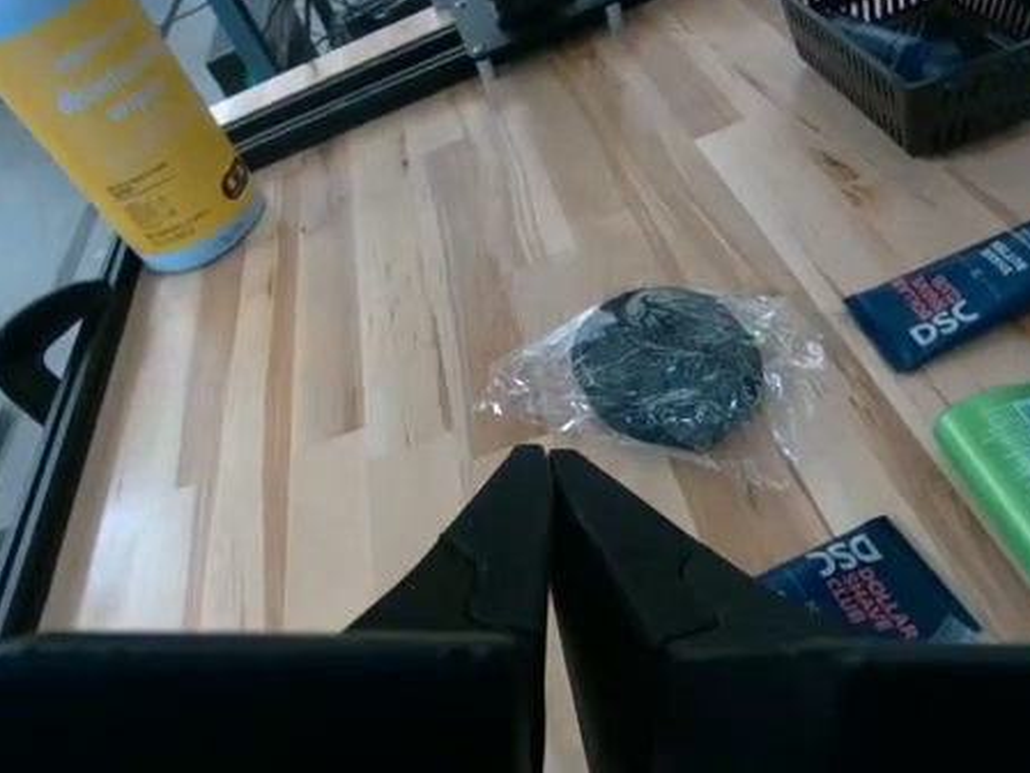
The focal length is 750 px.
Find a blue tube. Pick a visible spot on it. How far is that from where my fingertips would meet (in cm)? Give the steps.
Where the fingertips would meet: pixel (548, 496), depth ≈ 11.0 cm
Blue tube: pixel (920, 314), depth ≈ 29.8 cm
Forward = object depth − fingertip depth = 29.8 − 11.0 = 18.8 cm
Right of the fingertips ≈ 16.8 cm
Down from the fingertips ≈ -4.0 cm
Total distance = √(forward² + right² + down²) = √(18.8² + 16.8² + (-4.0)²) = 25.5 cm
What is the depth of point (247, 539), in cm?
36.2
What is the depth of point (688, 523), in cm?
28.6
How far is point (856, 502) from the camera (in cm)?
26.8
